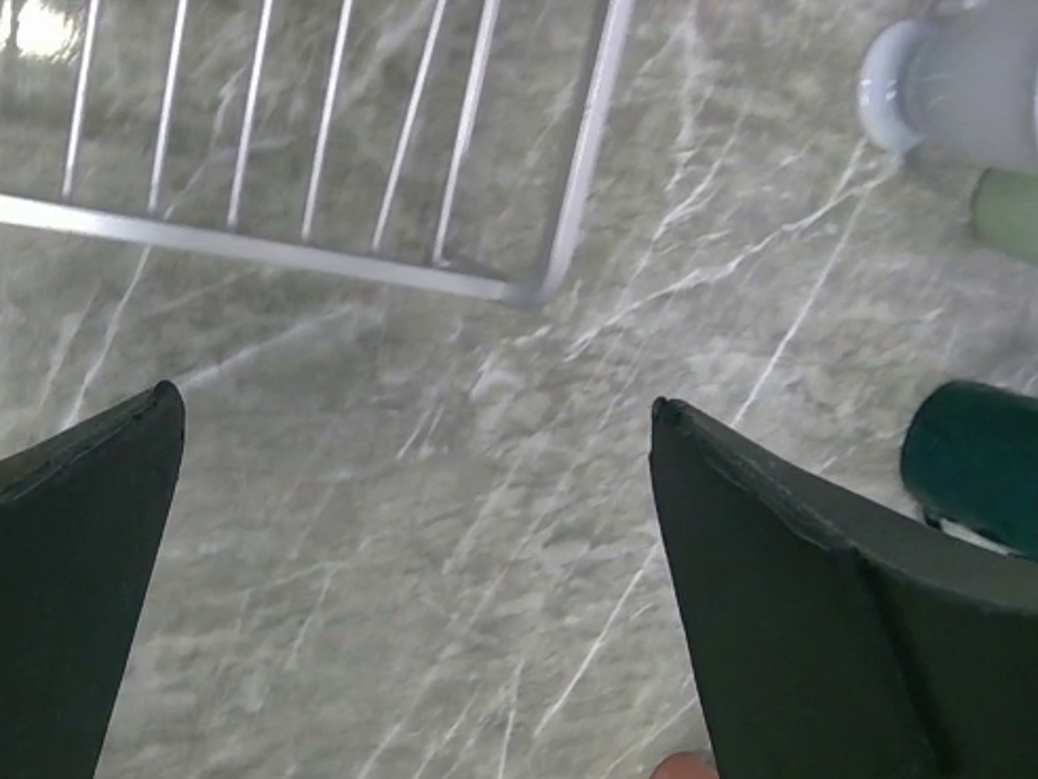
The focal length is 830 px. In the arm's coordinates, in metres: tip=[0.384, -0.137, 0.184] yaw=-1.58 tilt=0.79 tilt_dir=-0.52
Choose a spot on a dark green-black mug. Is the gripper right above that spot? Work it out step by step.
Dark green-black mug: pixel (1005, 465)
Where the gripper would land: (227, 269)
Error right in the image ≈ 0.389 m
Error up in the image ≈ -0.119 m
Image right, in the arm's axes = (cos(yaw), sin(yaw)) = (cos(-1.58), sin(-1.58)) = (-0.009, -1.000)
Image up, in the arm's axes = (-sin(yaw), cos(yaw)) = (1.000, -0.009)
Move = error right × image right + error up × image up = 0.389 × (-0.009, -1.000) + (-0.119) × (1.000, -0.009) = (-0.123, -0.388) m
Goal = tip + move = (0.384, -0.137) + (-0.123, -0.388) = (0.261, -0.525) m
Distance to move = √((-0.123)² + (-0.388)²) = 0.407 m
Lined up (within 0.02 m)? 0.407 ≥ 0.02, so no
